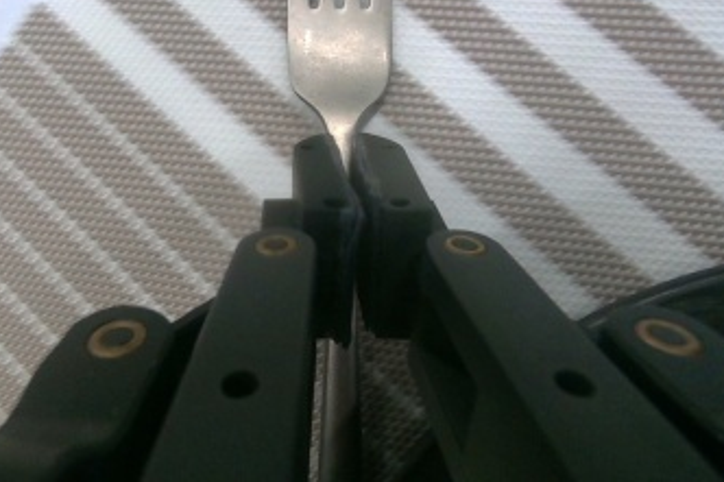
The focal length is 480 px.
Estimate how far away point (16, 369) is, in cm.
12.1
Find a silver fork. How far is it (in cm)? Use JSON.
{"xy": [339, 35], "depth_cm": 10.8}
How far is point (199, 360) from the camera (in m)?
0.057
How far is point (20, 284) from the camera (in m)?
0.119
